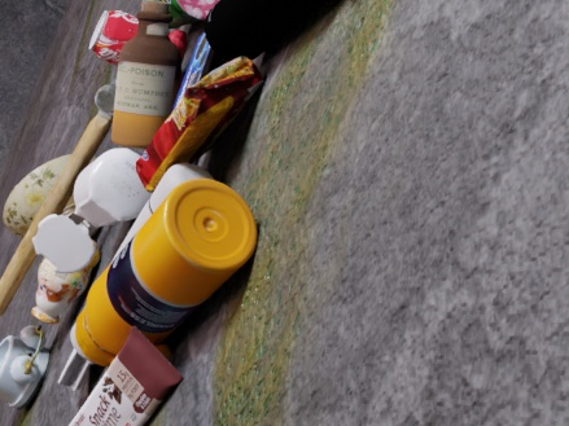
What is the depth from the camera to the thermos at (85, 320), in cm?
107.0
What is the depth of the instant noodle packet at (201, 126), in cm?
105.1
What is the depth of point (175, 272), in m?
0.914
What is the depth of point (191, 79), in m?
1.184
